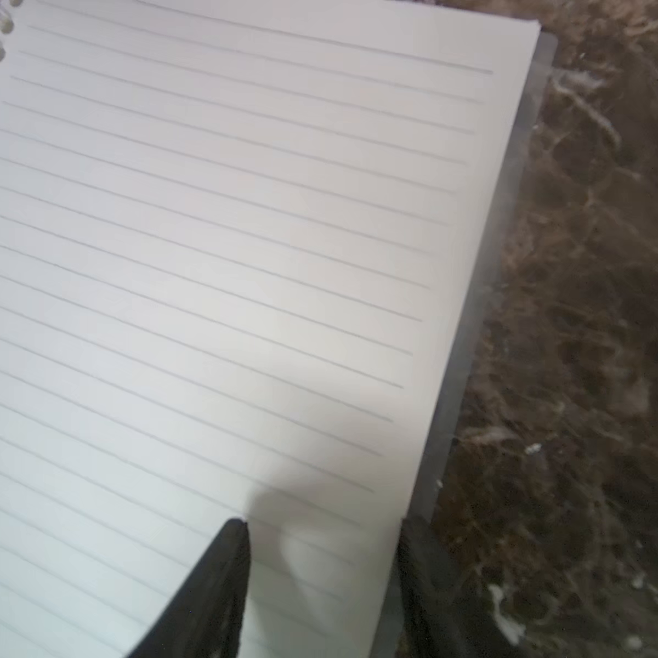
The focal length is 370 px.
Compared with the jaws, the page @ (x=162, y=355) is off to the left.
The along-axis distance from the fingertips to the page @ (x=162, y=355) works out to 3.2 centimetres.
